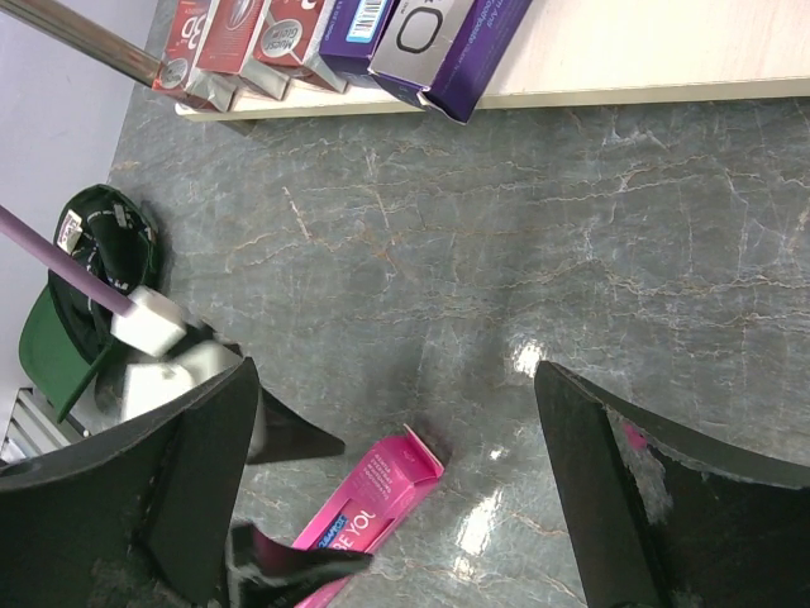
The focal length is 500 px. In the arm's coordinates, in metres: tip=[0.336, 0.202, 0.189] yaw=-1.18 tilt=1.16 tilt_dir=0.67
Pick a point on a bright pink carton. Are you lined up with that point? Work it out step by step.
Bright pink carton: at (398, 474)
Going straight down, the gripper lands at: (559, 391)
Offset right in the picture ≈ -0.097 m
Offset up in the picture ≈ -0.048 m
Picture right, in the arm's axes = (cos(yaw), sin(yaw)) = (cos(-1.18), sin(-1.18)) = (0.381, -0.925)
Picture up, in the arm's axes = (-sin(yaw), cos(yaw)) = (0.925, 0.381)
Move = offset right × picture right + offset up × picture up = -0.097 × (0.381, -0.925) + (-0.048) × (0.925, 0.381) = (-0.081, 0.071) m
Goal = tip + move = (0.336, 0.202) + (-0.081, 0.071) = (0.255, 0.273) m
Distance to move = √((-0.081)² + 0.071²) = 0.108 m
Lined up (within 0.02 m)? 0.108 ≥ 0.02, so no
